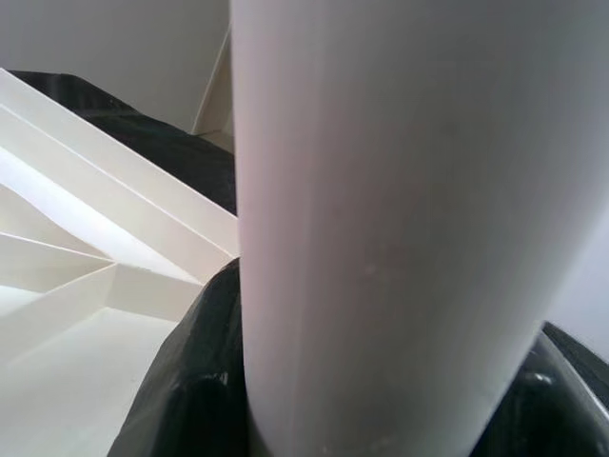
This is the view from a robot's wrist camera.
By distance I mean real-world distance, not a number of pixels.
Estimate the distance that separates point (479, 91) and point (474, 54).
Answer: 0.4 cm
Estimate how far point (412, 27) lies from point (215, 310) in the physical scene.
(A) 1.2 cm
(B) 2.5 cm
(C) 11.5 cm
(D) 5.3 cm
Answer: D
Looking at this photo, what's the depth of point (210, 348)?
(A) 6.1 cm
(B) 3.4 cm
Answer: A
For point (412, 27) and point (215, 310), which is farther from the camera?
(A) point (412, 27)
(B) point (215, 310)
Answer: B
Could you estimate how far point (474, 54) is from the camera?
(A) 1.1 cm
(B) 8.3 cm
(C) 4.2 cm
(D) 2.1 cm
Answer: C
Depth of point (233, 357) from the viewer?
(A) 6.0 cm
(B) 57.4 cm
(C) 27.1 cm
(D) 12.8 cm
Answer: A
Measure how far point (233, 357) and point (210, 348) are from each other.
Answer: 0.4 cm
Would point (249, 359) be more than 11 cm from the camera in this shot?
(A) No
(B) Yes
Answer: A
